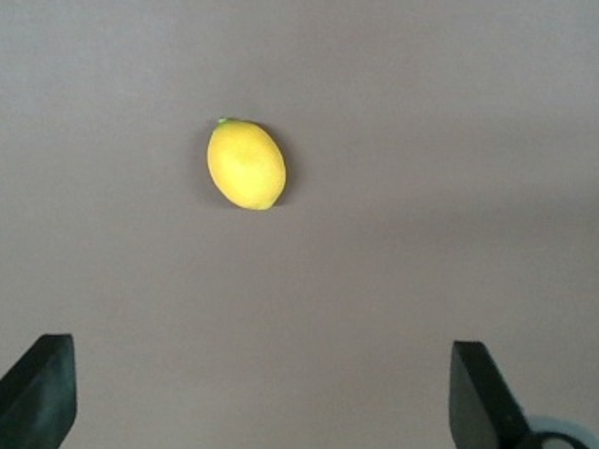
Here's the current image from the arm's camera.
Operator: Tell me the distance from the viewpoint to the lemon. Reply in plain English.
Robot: The lemon appears at a camera distance of 0.568 m.
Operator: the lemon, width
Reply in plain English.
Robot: To grasp the lemon, the gripper must open about 0.068 m.
